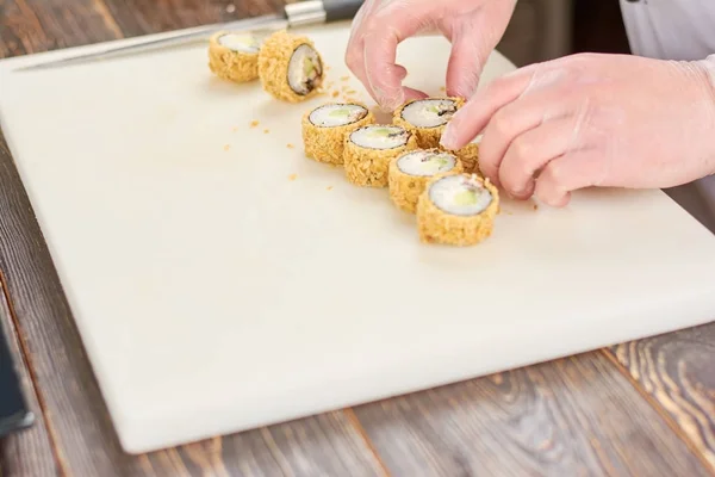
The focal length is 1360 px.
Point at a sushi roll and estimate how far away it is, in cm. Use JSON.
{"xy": [457, 210], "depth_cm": 69.4}
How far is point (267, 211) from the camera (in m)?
0.725
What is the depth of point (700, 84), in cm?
70.4
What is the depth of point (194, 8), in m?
0.997
